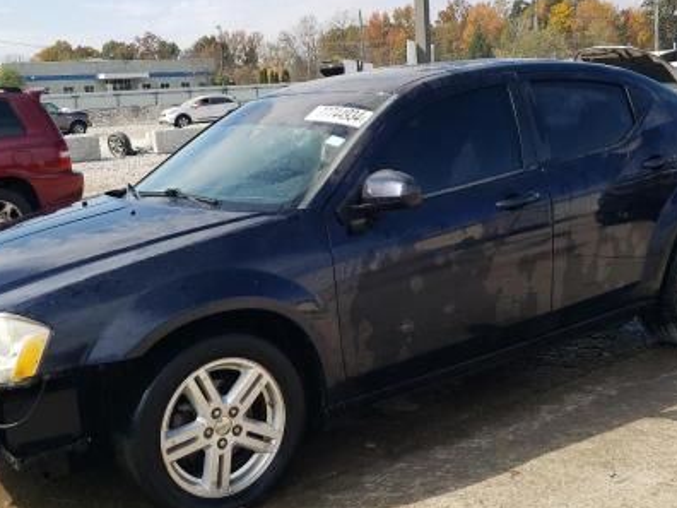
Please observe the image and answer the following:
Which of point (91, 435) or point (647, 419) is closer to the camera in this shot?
point (91, 435)

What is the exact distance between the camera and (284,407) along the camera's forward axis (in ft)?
12.0

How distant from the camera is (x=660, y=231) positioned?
4991 millimetres

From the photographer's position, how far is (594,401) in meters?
4.66

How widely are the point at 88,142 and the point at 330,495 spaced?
2164cm

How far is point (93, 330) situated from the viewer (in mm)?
3229

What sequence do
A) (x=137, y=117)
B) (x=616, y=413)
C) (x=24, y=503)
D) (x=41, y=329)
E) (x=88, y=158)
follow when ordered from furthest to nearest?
1. (x=137, y=117)
2. (x=88, y=158)
3. (x=616, y=413)
4. (x=24, y=503)
5. (x=41, y=329)

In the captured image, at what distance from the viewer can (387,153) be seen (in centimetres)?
403

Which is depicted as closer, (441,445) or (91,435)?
(91,435)

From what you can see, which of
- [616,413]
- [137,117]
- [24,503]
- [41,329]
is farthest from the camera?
[137,117]

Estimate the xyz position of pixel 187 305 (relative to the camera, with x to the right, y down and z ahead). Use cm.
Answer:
(-55, 19, 335)

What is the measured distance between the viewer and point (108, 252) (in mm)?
3561

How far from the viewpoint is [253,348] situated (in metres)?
3.51

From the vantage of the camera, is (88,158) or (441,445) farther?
(88,158)

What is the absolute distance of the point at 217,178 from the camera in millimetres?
4361

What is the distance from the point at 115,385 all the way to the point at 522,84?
8.33ft

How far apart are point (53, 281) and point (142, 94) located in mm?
66197

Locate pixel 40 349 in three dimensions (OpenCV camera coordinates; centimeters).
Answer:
(-104, 33, 315)

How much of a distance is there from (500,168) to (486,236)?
375 millimetres

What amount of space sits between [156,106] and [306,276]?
188ft

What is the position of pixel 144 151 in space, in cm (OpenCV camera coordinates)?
(-540, -285, 2562)

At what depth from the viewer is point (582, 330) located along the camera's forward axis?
4.76 meters

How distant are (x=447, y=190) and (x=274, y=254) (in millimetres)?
962
